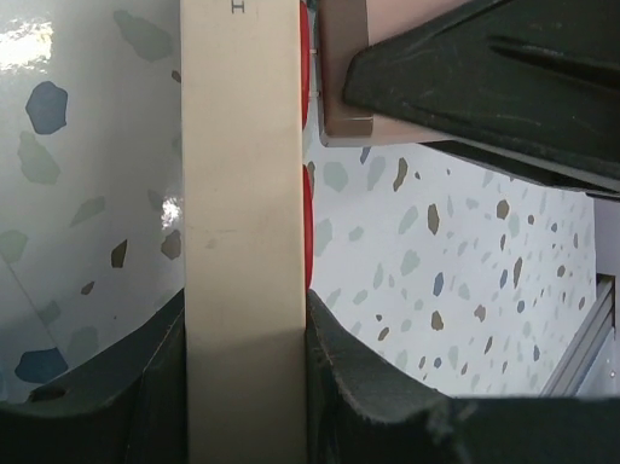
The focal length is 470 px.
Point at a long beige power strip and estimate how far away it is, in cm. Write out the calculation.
Location: (245, 294)
Edge pixels: (185, 211), (301, 209)
Apparent size = sqrt((301 - 185)^2 + (211 - 209)^2) = 116 px
Actual size ≈ 2.7 cm
Distance from the camera = focal length * actual size / apparent size = 470 * 2.7 / 116 = 10.9 cm
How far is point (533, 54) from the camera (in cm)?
10.8
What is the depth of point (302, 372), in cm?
11.1
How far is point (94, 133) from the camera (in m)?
0.152
